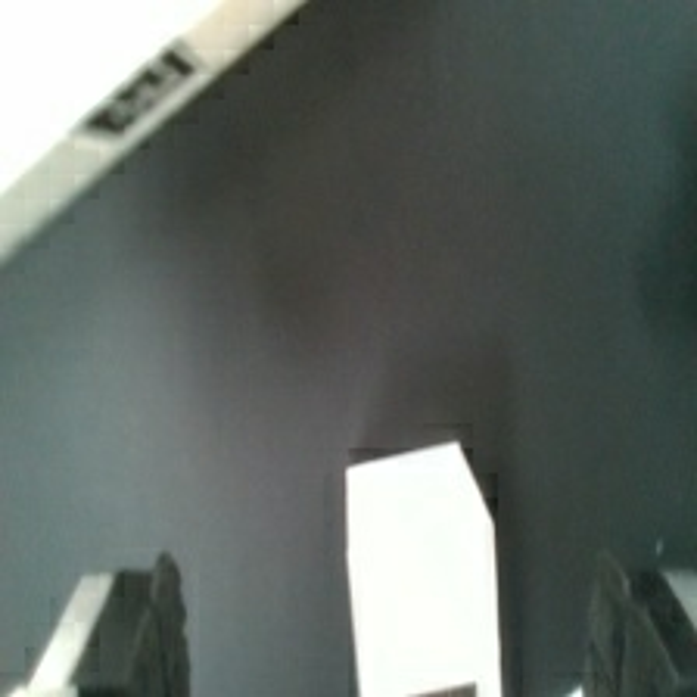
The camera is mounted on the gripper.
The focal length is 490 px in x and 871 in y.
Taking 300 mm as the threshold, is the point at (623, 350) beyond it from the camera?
No

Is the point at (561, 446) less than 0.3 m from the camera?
Yes

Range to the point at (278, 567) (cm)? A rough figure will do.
Roughly 13 cm

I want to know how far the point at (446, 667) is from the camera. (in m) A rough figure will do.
Roughly 0.11 m

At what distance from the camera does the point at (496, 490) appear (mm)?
Roughly 133 mm

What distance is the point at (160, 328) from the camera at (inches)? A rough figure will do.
Roughly 5 in

